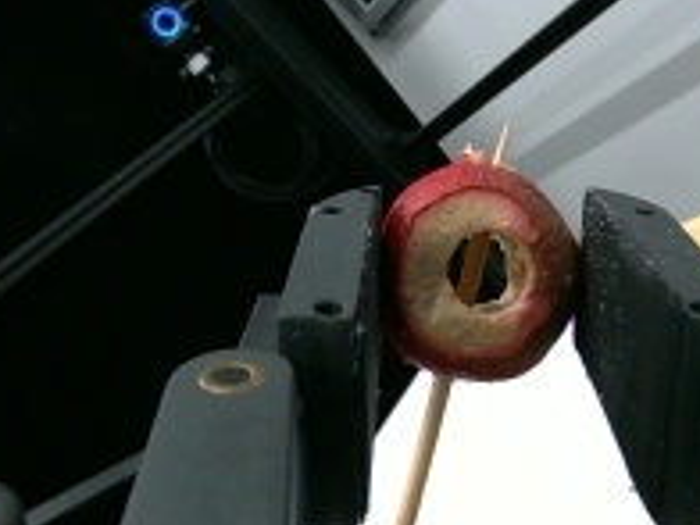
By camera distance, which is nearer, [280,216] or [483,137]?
[280,216]

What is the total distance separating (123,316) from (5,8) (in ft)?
1.954

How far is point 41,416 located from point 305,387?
4.336 ft

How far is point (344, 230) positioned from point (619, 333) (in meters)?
0.035

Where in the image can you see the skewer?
(419, 469)

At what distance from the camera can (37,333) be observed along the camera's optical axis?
130.7cm

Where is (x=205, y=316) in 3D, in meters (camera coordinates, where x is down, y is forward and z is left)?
(0.097, 1.478, 0.264)

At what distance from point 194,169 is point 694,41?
997mm

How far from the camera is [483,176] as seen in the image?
0.104 metres

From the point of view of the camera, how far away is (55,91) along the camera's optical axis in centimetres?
143.8

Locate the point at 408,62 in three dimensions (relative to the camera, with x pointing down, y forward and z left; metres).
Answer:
(-0.470, 1.793, -0.140)

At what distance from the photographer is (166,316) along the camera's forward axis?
1437 mm

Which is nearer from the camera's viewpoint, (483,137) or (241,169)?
(241,169)

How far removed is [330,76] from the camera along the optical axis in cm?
158.8

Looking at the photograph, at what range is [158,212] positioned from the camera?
1476mm

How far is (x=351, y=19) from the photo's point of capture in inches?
70.50

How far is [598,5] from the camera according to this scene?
1.138 m

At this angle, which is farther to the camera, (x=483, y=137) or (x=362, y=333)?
(x=483, y=137)
